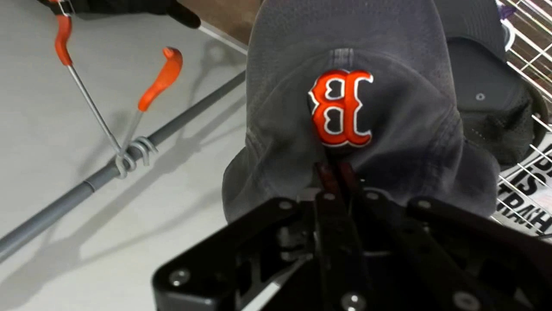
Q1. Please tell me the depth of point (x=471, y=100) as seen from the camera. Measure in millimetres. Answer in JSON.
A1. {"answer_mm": 336}

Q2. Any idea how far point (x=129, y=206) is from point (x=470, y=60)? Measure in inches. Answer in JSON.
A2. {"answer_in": 27.6}

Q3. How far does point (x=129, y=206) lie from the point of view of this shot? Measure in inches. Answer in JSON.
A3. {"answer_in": 28.5}

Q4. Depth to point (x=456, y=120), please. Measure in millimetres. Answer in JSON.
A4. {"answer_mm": 173}

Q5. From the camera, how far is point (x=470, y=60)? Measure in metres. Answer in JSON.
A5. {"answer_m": 0.341}

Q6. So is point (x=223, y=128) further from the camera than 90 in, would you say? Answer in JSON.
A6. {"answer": false}

